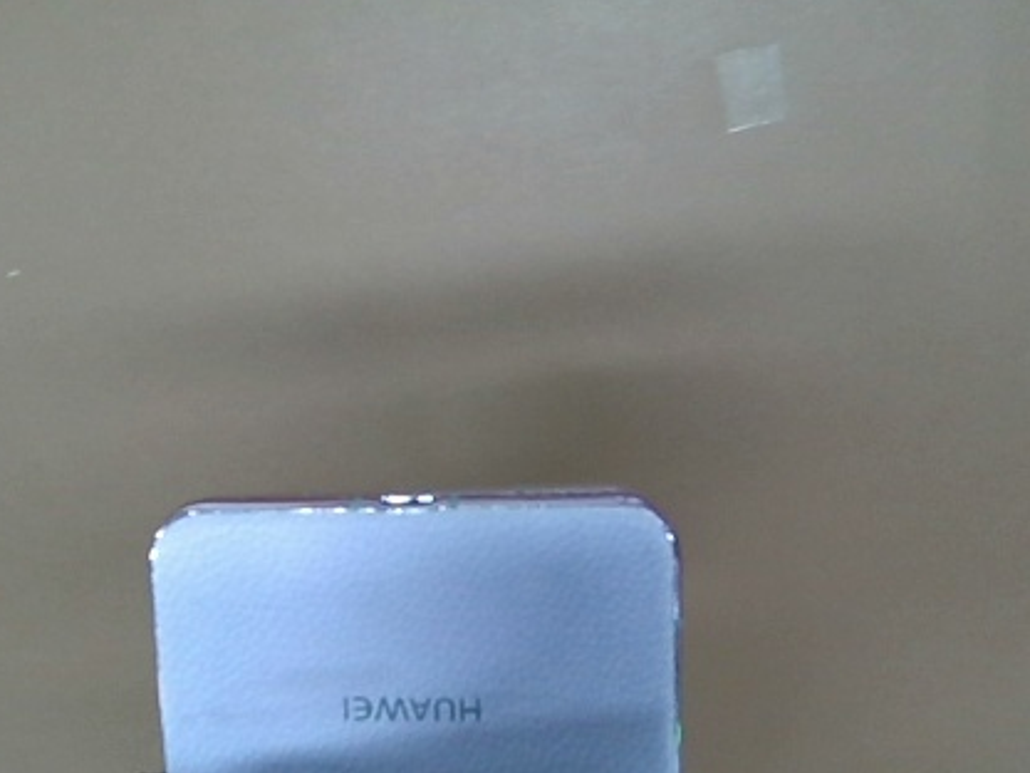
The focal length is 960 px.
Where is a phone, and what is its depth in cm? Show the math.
Position in the image: (422, 687)
Edge pixels: (167, 763), (677, 763)
Span in the image = 677 − 167 = 510 px
Actual span ≈ 7.3 cm
Depth = focal length × actual span ÷ span in the image = 960 × 7.3 ÷ 510 = 13.7 cm
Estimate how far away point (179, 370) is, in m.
0.431
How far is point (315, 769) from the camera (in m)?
0.137
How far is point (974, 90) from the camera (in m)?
0.378
